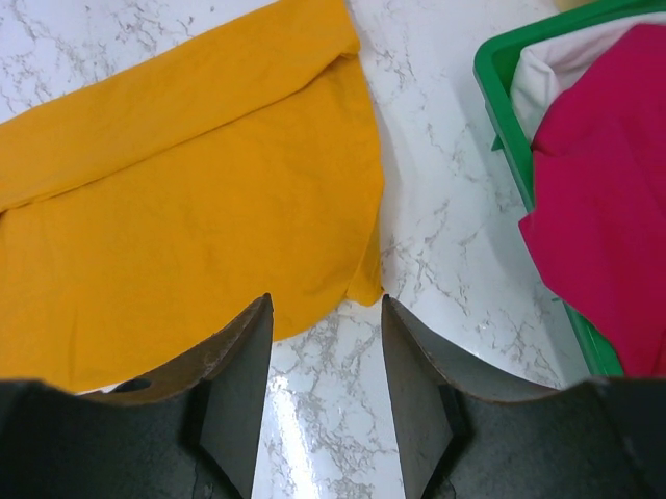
pixel x=136, y=158 depth from viewpoint: 40 centimeters
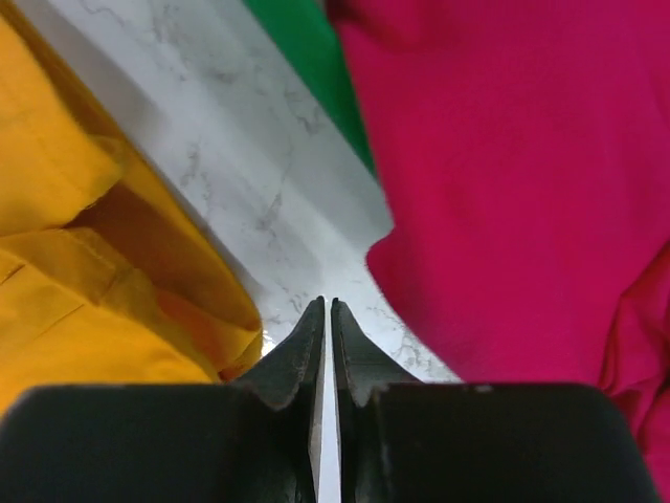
pixel x=506, y=193 depth from viewpoint: 8 centimeters
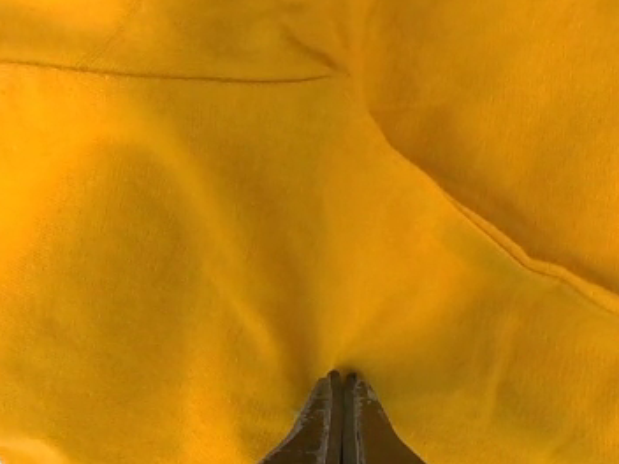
pixel x=618, y=102 depth from viewpoint: 13 centimeters
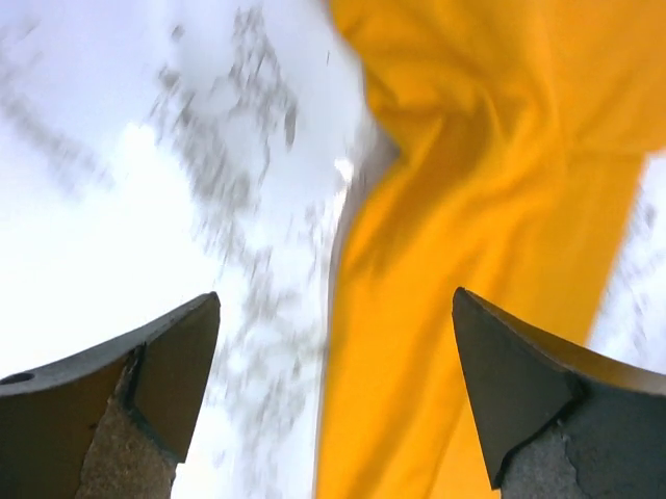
pixel x=503, y=409 depth from viewpoint: 10 centimeters
